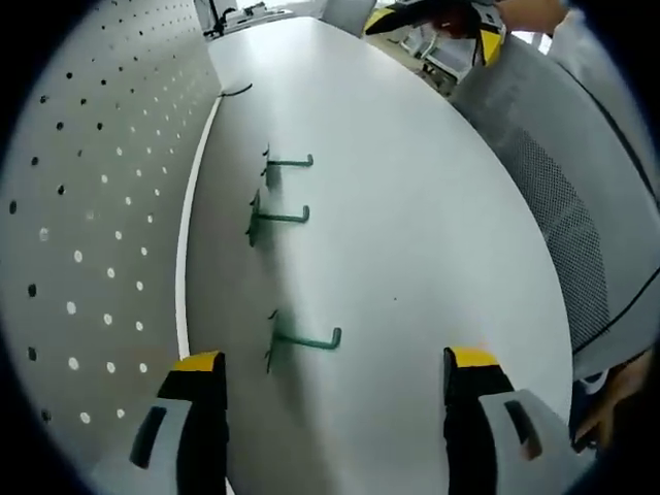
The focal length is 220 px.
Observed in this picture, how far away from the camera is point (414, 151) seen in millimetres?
194

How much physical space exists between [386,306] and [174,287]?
0.523 ft

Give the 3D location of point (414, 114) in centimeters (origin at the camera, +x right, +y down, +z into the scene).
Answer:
(10.3, -17.3, 22.2)

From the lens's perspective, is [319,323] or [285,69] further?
[285,69]

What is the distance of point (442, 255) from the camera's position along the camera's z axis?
152 millimetres

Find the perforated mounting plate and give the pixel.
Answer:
[73,205]

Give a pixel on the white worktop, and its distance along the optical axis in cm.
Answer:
(413,205), 16.9 cm

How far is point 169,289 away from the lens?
0.129 meters

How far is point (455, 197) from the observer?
172 mm

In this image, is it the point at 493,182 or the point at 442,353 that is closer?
the point at 442,353

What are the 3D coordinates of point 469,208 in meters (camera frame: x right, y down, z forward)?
(0.125, -0.039, 0.167)

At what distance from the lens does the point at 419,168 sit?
0.185 metres

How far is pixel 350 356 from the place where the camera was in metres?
0.128

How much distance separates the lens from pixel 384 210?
167 mm

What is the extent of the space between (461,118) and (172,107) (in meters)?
0.359

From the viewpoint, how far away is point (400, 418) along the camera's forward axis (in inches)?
4.29

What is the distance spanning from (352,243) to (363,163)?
0.270 ft

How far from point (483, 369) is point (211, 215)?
21.9 cm

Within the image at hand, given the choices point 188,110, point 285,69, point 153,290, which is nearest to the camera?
point 153,290
